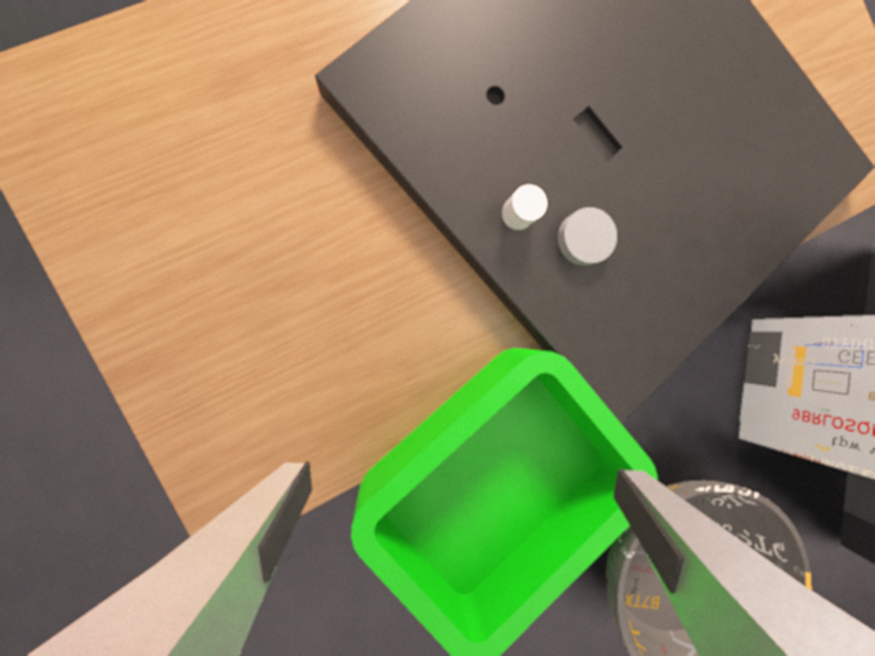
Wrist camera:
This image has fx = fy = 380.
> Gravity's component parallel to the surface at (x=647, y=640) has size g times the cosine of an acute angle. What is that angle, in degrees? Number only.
34
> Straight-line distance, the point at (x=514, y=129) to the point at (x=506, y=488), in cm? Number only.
15.5
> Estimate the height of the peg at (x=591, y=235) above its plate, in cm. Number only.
0.6
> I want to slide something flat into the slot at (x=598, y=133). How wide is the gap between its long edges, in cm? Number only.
1.0
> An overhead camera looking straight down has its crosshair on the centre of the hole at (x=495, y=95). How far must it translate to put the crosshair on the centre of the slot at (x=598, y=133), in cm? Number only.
4.8
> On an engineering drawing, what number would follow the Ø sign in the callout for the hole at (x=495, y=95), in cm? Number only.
0.8
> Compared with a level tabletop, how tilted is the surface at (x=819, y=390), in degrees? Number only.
90
